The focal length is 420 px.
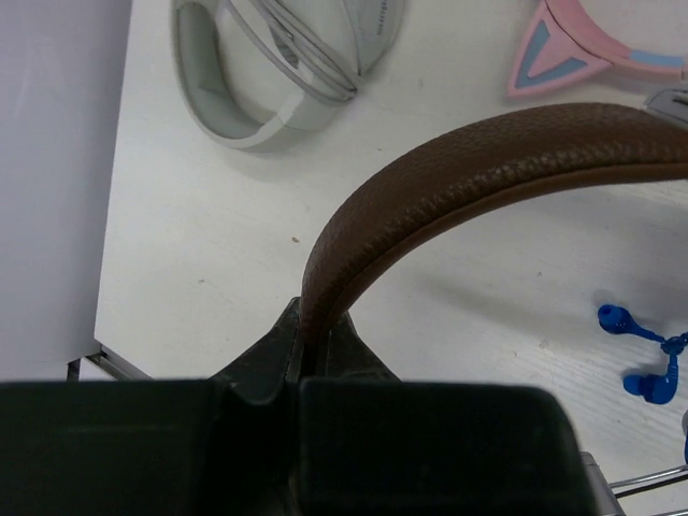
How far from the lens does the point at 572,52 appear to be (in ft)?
0.73

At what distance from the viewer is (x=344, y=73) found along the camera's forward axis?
0.26 meters

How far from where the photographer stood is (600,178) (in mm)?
77

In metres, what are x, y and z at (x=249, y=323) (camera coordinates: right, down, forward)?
(-0.079, 0.056, 0.388)

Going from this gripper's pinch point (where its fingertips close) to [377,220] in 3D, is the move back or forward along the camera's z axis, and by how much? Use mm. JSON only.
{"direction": "back", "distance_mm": 61}

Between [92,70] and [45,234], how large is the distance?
0.596 ft

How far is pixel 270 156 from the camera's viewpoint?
1.174 ft

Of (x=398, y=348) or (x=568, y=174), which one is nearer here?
(x=568, y=174)

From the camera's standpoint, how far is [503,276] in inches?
10.93

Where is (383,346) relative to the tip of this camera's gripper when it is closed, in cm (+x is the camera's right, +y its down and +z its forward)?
(4.2, 4.8, 17.6)

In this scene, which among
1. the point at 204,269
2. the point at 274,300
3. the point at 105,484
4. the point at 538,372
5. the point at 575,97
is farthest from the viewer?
the point at 204,269

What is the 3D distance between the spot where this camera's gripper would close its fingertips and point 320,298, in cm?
5.3

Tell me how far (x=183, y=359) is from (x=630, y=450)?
15.16 inches

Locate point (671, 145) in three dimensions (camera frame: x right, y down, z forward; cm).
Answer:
(5.9, -2.1, 7.4)

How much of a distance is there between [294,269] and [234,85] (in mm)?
168

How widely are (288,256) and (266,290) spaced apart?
4.0 centimetres

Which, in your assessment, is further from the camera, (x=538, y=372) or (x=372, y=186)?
(x=538, y=372)

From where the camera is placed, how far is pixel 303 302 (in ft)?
0.34

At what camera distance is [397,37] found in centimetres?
29.5

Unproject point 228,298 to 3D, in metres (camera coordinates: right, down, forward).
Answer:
(-0.101, 0.034, 0.398)

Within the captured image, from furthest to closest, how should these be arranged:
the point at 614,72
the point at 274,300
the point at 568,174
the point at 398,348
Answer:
the point at 274,300
the point at 398,348
the point at 614,72
the point at 568,174

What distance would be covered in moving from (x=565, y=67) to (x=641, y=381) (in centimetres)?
18.4

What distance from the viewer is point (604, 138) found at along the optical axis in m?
0.08

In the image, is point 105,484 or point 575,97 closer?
point 105,484

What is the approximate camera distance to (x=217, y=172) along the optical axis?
1.274 feet

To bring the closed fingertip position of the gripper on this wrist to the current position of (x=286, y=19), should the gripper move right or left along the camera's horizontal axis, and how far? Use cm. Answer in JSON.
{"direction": "left", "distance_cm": 2.3}

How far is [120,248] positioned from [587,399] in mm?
460
